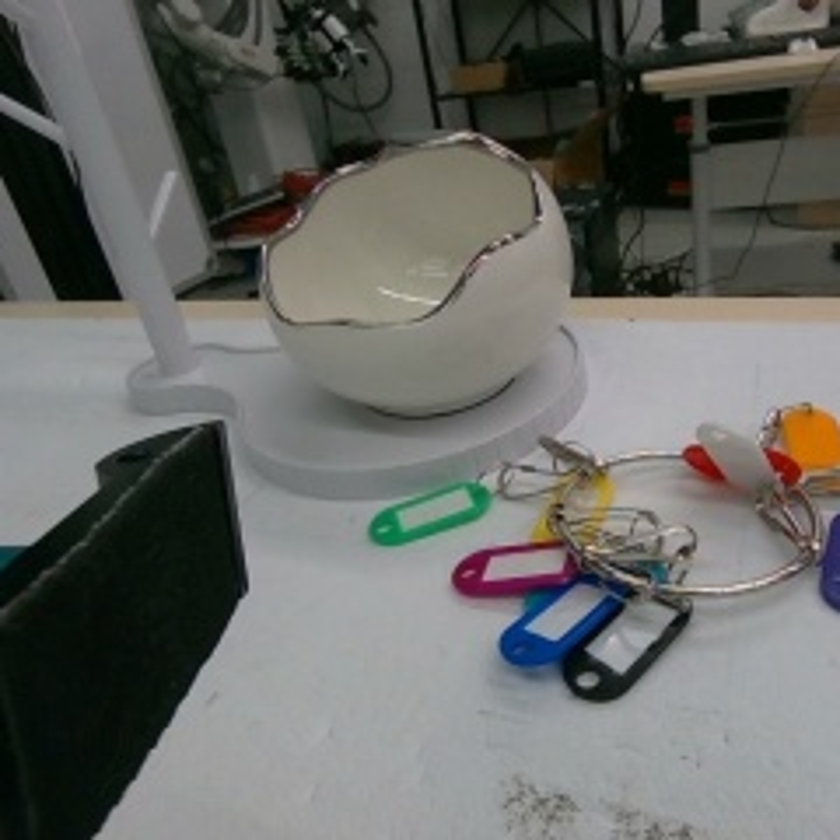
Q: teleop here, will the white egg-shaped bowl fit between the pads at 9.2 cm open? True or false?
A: False
